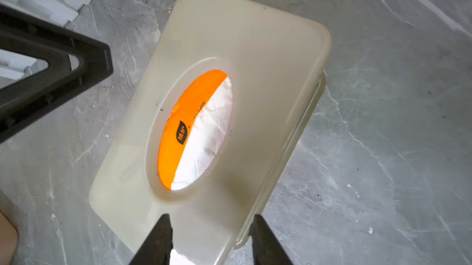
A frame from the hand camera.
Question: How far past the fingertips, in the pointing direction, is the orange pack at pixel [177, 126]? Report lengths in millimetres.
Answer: Close to 69 millimetres.

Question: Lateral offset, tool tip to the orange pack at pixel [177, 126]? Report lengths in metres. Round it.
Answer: Around 0.02 metres to the left.

